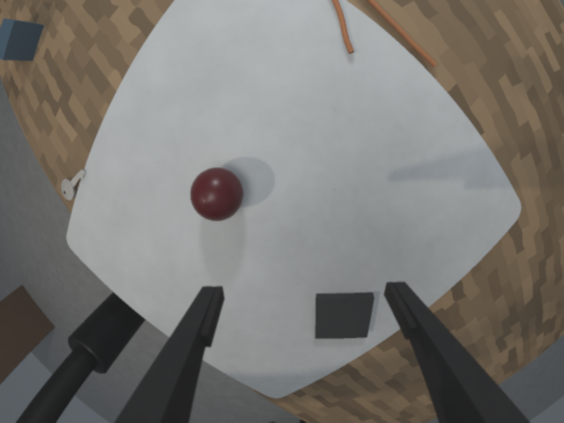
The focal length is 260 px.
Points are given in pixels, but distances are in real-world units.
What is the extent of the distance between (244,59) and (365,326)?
240 millimetres

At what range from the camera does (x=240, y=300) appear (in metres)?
0.227

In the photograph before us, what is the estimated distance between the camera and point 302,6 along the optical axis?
0.460ft

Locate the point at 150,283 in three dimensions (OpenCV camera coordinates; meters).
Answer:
(-0.136, 0.074, 0.238)

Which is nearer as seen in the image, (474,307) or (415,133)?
(415,133)

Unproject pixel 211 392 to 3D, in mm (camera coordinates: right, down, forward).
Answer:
(-464, 1185, 1372)

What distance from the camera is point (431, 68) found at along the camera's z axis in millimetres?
144

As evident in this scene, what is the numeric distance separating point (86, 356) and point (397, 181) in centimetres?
49.4

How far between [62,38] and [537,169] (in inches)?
19.02

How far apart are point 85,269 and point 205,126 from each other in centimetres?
147.4

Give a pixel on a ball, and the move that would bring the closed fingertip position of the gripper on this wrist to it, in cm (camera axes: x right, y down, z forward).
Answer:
(216, 194), offset (-4.9, -4.0, 6.5)

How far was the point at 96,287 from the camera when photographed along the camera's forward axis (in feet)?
3.870

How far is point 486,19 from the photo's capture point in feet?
0.390

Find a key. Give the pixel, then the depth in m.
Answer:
(70, 185), 0.209 m

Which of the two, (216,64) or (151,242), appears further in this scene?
(151,242)

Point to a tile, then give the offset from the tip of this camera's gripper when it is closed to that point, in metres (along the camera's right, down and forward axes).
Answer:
(343,315), offset (0.044, 0.061, 0.118)

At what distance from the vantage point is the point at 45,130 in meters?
0.197

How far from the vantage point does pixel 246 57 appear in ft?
0.518

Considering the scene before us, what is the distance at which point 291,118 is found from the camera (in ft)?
0.556
